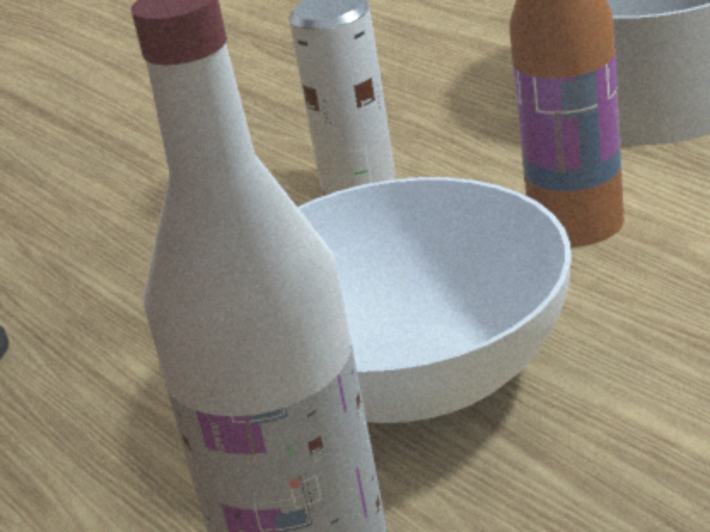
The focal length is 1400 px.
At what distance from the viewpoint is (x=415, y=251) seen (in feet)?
2.736

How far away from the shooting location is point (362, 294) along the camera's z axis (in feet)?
2.720

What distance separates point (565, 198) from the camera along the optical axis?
0.849 meters

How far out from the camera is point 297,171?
3.304 ft

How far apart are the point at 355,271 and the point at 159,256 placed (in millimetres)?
325

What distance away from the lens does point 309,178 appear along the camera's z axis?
996 mm

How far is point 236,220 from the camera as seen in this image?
19.64 inches

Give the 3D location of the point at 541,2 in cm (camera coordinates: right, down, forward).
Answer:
(10.5, -14.9, 79.2)

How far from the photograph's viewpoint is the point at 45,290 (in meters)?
0.919

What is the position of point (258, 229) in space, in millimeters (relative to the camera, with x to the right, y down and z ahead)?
(-35, -13, 502)

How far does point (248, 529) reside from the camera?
0.557 metres

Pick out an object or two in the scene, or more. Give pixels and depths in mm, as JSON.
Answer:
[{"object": "pot", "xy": [704, 45], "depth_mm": 922}, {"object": "bottle", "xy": [565, 70], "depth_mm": 803}, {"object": "can", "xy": [342, 91], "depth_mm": 908}]
